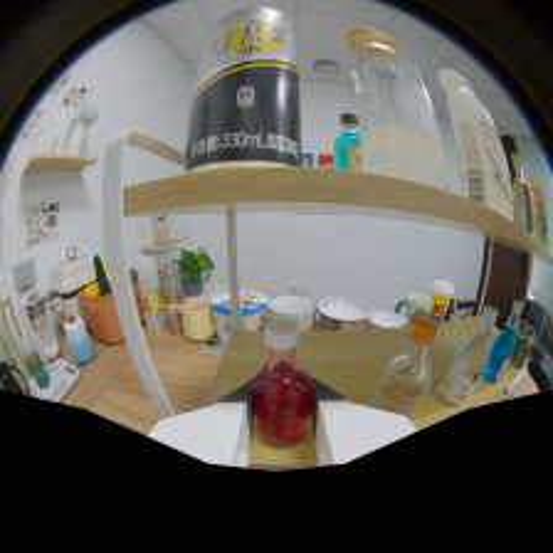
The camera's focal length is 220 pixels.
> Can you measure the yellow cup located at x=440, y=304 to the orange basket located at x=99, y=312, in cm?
About 98.5 centimetres
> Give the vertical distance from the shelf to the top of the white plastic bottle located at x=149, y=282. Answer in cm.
About 4.6 centimetres
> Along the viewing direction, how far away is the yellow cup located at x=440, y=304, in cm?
About 53.2 centimetres
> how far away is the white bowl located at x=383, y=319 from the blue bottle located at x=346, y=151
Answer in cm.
About 51.7 centimetres
